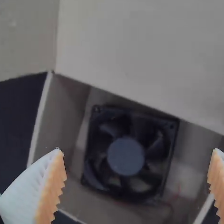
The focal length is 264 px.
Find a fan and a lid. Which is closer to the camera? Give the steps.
Fan: pixel (128, 157), depth ≈ 27.3 cm
Lid: pixel (163, 52), depth ≈ 17.9 cm
Comparison: 17.9 < 27.3
Closer to the camera: lid
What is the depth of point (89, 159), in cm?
28.7
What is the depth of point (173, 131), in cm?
26.1
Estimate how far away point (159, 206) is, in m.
0.295
